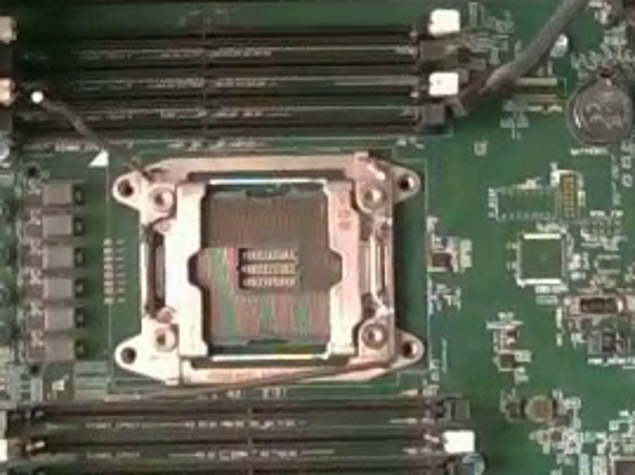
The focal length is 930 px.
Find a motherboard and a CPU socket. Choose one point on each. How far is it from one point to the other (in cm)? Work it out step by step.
Motherboard: pixel (246, 334), depth: about 31.1 cm
CPU socket: pixel (267, 275), depth: about 31.3 cm
Difference across the image: about 2.1 cm
Depth difference = 31.3 - 31.1 = 0.2 cm
Distance = sqrt(difference across the image^2 + depth difference^2) = sqrt(2.1^2 + 0.2^2) = 2.1 cm
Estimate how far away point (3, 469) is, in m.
0.296
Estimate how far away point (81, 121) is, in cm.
31.2
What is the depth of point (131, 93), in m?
0.311
